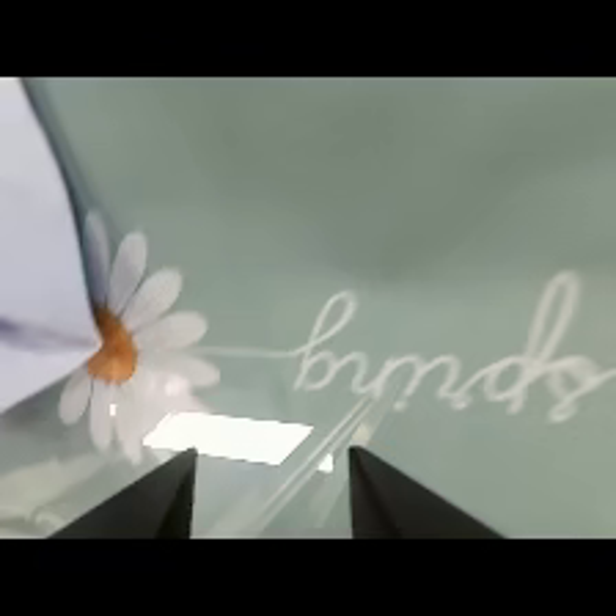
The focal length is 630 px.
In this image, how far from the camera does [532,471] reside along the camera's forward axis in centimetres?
19.9

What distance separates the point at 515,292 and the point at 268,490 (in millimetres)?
137

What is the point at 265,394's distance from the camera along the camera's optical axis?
9.67 inches

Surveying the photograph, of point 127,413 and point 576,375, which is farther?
point 127,413

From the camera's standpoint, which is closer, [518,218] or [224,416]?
[518,218]

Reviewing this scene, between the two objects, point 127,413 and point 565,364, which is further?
point 127,413

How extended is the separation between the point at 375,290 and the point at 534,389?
5.6 cm

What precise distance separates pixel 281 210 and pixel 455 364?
75 mm

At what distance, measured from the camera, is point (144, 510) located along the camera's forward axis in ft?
0.470

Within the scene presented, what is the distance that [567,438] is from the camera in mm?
189

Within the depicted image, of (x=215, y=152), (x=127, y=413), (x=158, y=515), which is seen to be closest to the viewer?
(x=158, y=515)

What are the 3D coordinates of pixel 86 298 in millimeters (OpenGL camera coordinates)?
(-78, 19, -270)

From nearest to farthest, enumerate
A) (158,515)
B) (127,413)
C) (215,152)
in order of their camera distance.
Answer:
1. (158,515)
2. (215,152)
3. (127,413)

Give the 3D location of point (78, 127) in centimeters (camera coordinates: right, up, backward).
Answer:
(-7.1, 8.1, -23.8)

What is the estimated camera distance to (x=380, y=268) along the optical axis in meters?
0.198

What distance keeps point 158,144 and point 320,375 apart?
0.100 meters

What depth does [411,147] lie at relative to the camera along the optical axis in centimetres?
17.7

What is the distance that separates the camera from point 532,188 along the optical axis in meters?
0.165

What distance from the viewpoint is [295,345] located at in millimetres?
228

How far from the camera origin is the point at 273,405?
0.246 metres

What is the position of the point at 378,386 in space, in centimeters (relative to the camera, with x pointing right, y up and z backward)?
(3.8, -1.5, -21.7)

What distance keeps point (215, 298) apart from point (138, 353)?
0.056 m

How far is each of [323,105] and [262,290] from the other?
67 mm
